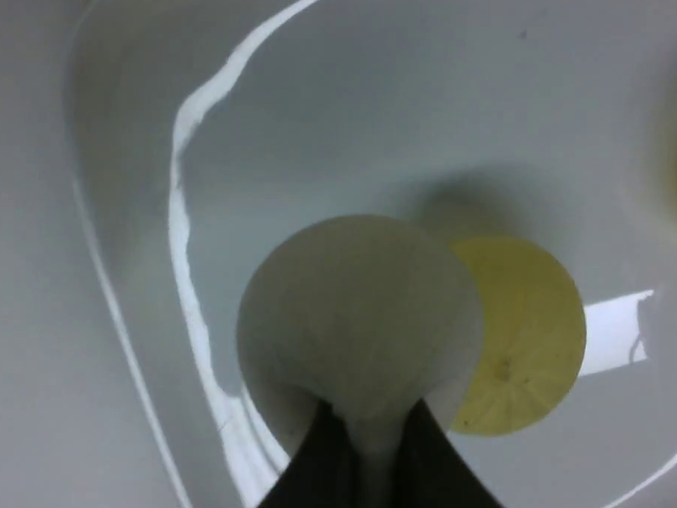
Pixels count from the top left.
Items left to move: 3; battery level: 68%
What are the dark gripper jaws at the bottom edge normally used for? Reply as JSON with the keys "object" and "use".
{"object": "gripper jaws", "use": "grasping and holding objects"}
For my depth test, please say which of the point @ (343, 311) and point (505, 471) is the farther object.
The more distant is point (505, 471).
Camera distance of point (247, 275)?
It's roughly 18.4 cm from the lens.
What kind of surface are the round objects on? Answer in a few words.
A shiny, pale grey surface
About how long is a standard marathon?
A standard marathon is about 42.2 kilometres long.
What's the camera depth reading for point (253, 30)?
It's about 16.4 cm away.
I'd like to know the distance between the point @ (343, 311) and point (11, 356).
I'd say 10.8 cm.
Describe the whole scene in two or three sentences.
A rounded grey-white object sits in front of dark gripper jaws at the bottom of the view, partly covering a round yellow object. They are over a glossy, pale grey surface with curved edges and bright white reflections. Part of another yellowish thing is blurred at the right edge.
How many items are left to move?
There are 3 items left to move.
